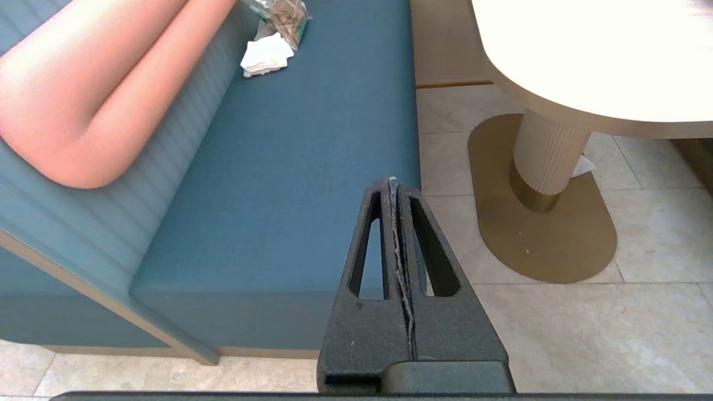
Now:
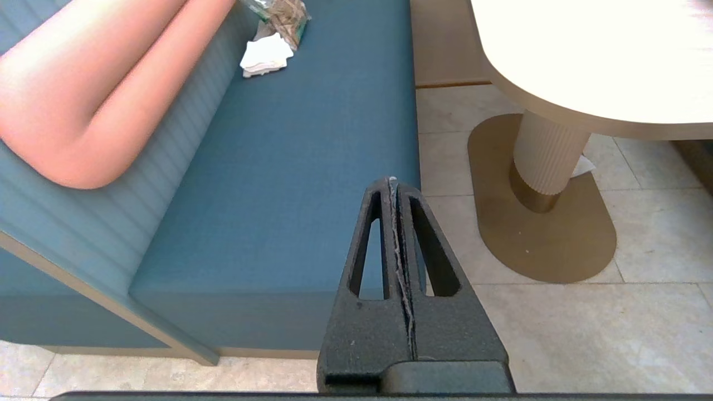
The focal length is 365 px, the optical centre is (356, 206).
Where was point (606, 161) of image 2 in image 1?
[606, 161]
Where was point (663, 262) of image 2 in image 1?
[663, 262]
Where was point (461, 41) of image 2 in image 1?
[461, 41]
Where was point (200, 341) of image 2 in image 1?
[201, 341]
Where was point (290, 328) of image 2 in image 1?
[291, 327]
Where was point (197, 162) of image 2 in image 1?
[198, 161]
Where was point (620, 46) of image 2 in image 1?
[621, 45]
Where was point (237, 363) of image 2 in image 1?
[237, 362]
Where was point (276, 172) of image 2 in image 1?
[276, 172]
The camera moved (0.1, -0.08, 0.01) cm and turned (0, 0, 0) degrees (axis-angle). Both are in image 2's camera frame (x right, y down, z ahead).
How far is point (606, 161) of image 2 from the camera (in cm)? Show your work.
Same point in image 1: (606, 161)
Lens distortion: small
Corrected for the turn = (606, 161) rotated by (0, 0, 0) degrees = (606, 161)
Shift in x = 606 − 606 = 0 px, too small to triangulate
Depth by eye ≈ 123.9 cm
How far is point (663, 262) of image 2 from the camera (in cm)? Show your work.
Same point in image 1: (663, 262)
Lens distortion: small
Corrected for the turn = (663, 262) rotated by (0, 0, 0) degrees = (663, 262)
Shift in x = 663 − 663 = 0 px, too small to triangulate
Depth by eye ≈ 99.5 cm
